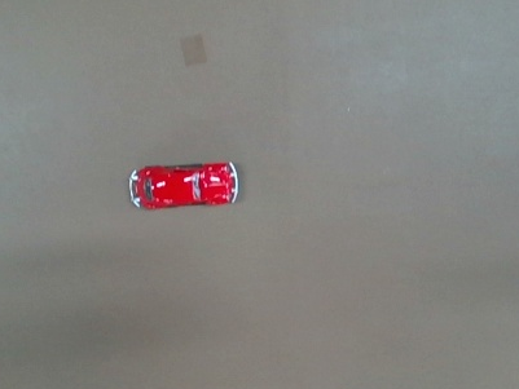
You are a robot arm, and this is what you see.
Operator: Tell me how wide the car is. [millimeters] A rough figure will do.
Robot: About 42 mm across.
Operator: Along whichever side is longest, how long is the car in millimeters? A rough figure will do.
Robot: Roughly 119 mm.
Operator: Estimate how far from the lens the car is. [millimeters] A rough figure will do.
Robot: Looks like 533 mm.
